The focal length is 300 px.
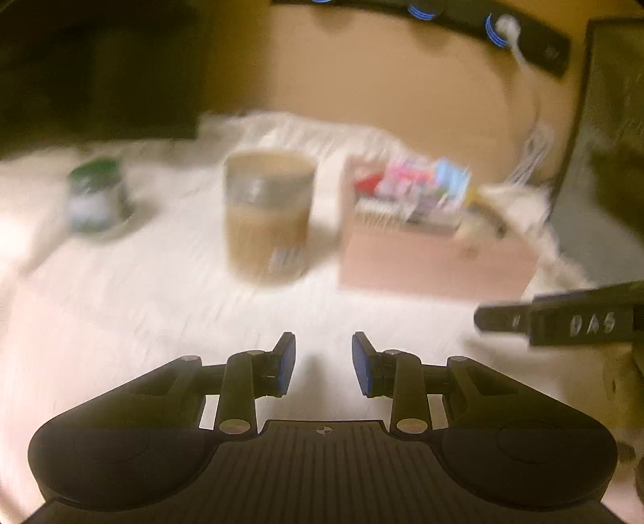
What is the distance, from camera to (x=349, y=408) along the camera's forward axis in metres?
0.168

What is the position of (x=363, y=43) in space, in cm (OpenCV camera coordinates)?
(5.8, -33.5, 35.5)

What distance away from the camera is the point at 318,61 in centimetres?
37.9

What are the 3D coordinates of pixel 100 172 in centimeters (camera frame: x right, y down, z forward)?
(-23.3, -9.9, 23.6)

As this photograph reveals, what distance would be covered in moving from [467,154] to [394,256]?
313mm

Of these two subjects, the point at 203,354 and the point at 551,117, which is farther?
the point at 551,117

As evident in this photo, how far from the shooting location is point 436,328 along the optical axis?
239 millimetres

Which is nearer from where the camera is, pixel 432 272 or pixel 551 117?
pixel 432 272

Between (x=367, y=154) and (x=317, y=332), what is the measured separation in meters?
0.286

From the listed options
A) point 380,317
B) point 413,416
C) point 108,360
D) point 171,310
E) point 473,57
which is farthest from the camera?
point 473,57

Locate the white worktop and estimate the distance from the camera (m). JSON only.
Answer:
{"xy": [161, 315], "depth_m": 0.203}

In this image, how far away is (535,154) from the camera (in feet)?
1.198

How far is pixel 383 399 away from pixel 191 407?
13.8cm

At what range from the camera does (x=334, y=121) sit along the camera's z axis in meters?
0.432

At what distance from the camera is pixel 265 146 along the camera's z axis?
15.48 inches

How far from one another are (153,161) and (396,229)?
1.226ft

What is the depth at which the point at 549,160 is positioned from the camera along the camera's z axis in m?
0.394

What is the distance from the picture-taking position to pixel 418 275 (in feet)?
0.823
